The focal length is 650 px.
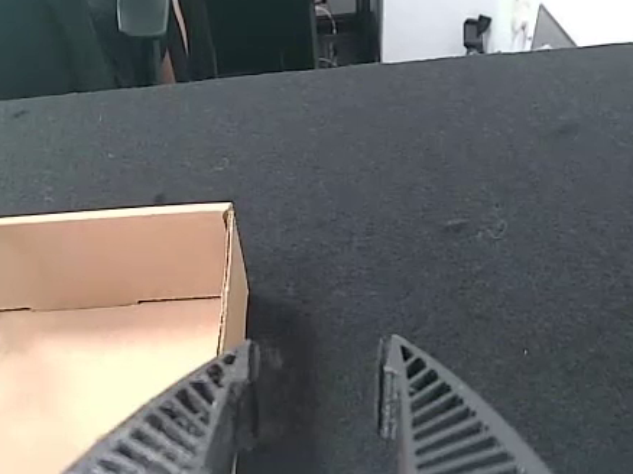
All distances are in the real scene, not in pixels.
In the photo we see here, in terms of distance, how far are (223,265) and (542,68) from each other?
0.852 feet

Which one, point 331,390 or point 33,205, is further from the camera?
point 33,205

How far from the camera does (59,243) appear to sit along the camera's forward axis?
0.886 ft

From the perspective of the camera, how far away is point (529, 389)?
0.810ft

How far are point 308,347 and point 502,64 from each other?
0.838 feet

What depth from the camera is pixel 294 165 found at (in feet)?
1.206

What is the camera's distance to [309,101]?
0.417 metres

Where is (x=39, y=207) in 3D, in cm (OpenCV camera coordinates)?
(-15.2, -1.6, 36.0)

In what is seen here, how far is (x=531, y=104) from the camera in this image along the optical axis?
391 mm

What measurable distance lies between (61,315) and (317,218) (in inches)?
5.09

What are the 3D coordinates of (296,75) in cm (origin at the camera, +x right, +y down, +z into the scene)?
(-1.3, -10.9, 44.7)

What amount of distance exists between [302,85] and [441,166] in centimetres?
12.7

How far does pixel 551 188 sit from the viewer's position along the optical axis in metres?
0.332

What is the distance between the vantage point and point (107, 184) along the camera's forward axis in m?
0.371

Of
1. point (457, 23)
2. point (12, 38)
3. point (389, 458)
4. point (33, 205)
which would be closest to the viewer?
point (389, 458)

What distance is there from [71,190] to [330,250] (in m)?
0.160

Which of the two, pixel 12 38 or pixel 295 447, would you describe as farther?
pixel 12 38

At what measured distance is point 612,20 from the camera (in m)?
1.015

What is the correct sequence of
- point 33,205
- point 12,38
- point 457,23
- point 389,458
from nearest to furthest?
1. point 389,458
2. point 33,205
3. point 12,38
4. point 457,23

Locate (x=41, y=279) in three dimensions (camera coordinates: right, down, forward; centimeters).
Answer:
(-12.0, 1.9, 28.4)

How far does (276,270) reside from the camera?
1.004 ft

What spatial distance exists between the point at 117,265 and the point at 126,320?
0.087 feet

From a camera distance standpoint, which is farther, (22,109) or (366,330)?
(22,109)
